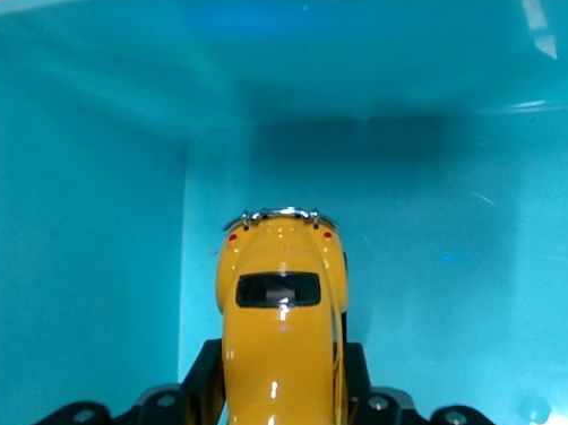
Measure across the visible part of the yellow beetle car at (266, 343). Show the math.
Physical size ≈ 3.9 cm
Opposite edges: (222, 343), (343, 343)
Apparent size = 343 - 222 = 121 px
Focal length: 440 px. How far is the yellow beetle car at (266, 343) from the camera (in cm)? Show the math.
Depth = focal length * physical size / apparent size = 440 * 3.9 / 121 = 14.2 cm
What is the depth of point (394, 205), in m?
0.173
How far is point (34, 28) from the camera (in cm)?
11.6
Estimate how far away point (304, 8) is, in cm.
10.3
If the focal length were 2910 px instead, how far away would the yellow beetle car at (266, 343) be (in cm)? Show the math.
Depth = focal length * physical size / apparent size = 2910 * 3.9 / 121 = 93.8 cm
